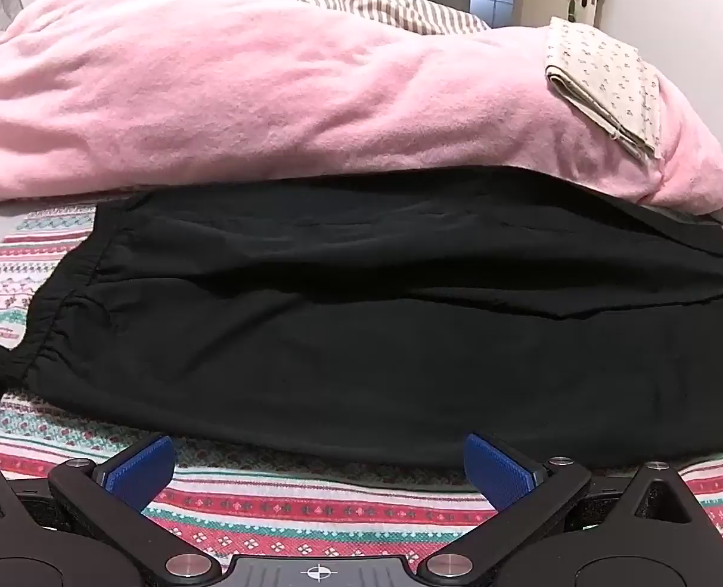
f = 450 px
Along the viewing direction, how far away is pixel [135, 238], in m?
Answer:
0.415 m
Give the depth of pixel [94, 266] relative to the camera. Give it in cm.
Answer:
37.6 cm
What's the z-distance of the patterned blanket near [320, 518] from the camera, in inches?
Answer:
9.2 in
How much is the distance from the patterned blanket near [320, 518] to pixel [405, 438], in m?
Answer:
0.070 m
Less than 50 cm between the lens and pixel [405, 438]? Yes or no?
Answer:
yes
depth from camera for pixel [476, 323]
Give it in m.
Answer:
0.350 m
